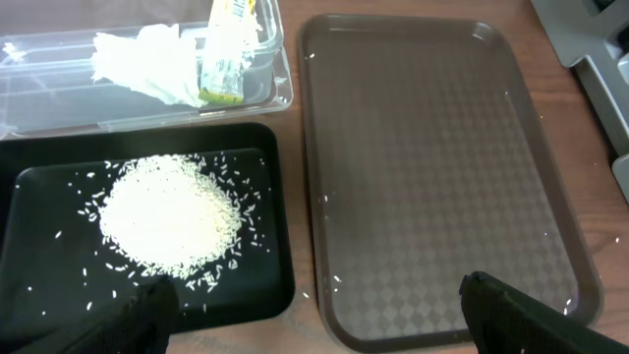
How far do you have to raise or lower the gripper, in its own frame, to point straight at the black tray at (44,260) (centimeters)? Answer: In the tool frame, the vertical correction needed to align with the black tray at (44,260) is 12.5 centimeters down.
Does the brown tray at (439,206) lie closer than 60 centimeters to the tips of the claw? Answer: Yes.
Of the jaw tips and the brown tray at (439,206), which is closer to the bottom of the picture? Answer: The jaw tips are nearer the bottom of the picture than the brown tray at (439,206).
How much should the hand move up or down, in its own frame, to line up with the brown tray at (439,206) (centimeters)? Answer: The TCP, moving up or down in the end effector's frame to center on the brown tray at (439,206), needs to go 11.5 centimeters down.
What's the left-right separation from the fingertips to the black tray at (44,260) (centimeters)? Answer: In the left-right direction, the black tray at (44,260) is displaced from the claw by 25.2 centimeters left.
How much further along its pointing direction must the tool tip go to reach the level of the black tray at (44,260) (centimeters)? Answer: The forward distance from the fingertips along the gripper's pointing direction to the black tray at (44,260) is 15.8 centimeters.
